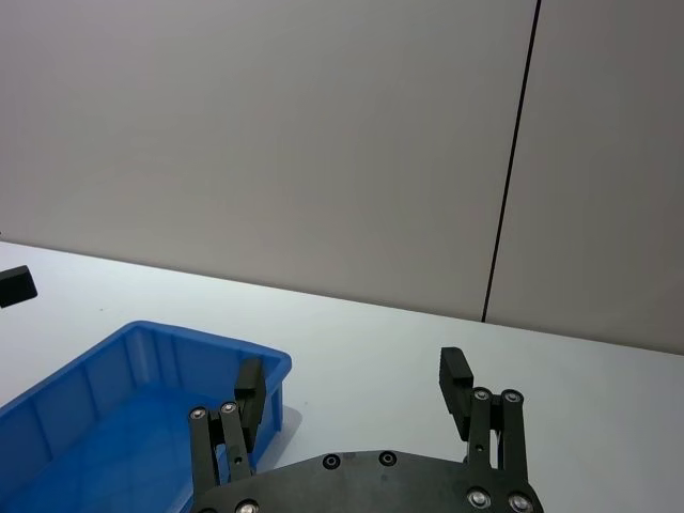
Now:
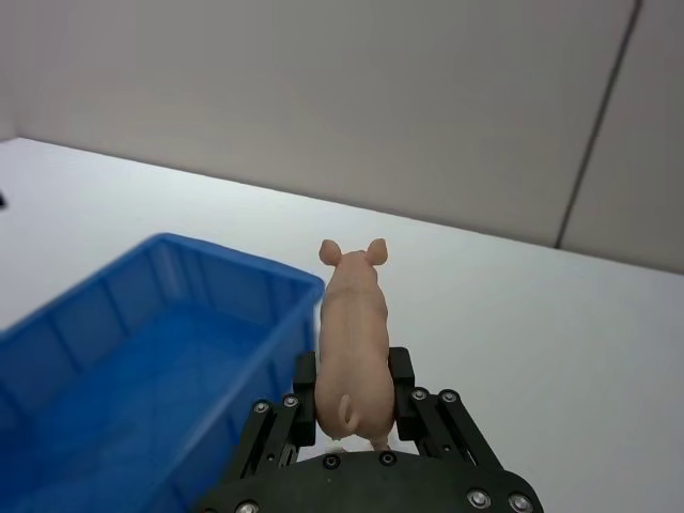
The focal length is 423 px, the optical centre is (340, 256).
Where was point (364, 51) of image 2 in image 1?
[314, 164]
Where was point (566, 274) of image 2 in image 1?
[492, 343]
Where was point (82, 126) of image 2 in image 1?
[43, 224]
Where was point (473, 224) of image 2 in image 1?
[413, 305]
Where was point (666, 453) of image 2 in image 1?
[580, 485]
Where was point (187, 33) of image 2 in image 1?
[158, 146]
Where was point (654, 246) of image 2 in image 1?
[557, 316]
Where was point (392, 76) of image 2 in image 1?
[338, 184]
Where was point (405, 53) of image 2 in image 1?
[348, 167]
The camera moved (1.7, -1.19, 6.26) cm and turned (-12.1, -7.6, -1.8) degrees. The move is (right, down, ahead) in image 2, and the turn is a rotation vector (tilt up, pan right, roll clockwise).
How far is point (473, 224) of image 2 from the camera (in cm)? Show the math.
Same point in image 1: (413, 305)
Lens distortion: small
With the camera's turn undone = (413, 305) rotated by (12.1, 7.6, 1.8) degrees = (472, 219)
Parallax in y = 219 - 224 = -5 px, too small to triangulate
Depth by eye ≈ 51.7 cm
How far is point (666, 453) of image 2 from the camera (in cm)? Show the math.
Same point in image 1: (580, 485)
Lens distortion: small
With the camera's turn undone = (580, 485) rotated by (12.1, 7.6, 1.8) degrees = (628, 402)
Parallax in y = 402 - 453 = -51 px
Pixels from centre = 402 - 256 = 146 px
Depth = (focal length · move down - pixels from centre · move ahead) / parallax = (423 · (-1.19) - 146 · 6.26) / (-51) = (-503.37 - 913.96) / (-51) = -1417.33 / (-51) = 27.8 cm
